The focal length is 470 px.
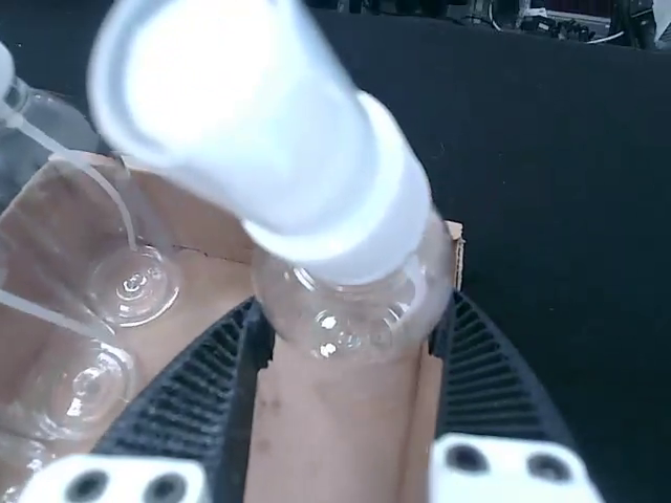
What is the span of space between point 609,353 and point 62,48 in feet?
1.07

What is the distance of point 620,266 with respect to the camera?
20.2 cm

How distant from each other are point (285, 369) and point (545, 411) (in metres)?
0.11

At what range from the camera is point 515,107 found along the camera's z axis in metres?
0.25

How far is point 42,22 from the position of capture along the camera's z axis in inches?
11.80

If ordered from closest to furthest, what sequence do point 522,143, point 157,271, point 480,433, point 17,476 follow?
point 480,433 → point 17,476 → point 157,271 → point 522,143

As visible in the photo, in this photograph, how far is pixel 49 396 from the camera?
174mm

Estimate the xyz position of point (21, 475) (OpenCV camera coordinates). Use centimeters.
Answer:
(-10.5, 7.8, 16.1)

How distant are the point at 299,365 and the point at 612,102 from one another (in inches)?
8.40

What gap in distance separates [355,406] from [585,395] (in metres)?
0.08

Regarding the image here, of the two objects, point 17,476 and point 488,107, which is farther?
point 488,107

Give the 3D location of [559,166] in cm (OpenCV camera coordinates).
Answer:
(11.1, -3.8, 23.0)

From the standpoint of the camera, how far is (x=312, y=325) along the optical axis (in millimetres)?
111

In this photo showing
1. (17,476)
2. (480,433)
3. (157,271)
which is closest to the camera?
(480,433)

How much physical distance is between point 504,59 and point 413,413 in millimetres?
206

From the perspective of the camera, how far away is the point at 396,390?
174 millimetres

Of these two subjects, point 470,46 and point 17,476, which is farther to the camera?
point 470,46

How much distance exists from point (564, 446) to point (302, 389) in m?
0.11

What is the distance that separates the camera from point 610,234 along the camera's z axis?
21.0 centimetres

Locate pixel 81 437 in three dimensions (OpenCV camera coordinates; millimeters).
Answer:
(-87, 67, 167)

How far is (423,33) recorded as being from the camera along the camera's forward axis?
0.28 meters

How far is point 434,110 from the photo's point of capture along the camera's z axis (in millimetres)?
250

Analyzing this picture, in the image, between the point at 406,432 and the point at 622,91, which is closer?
the point at 406,432
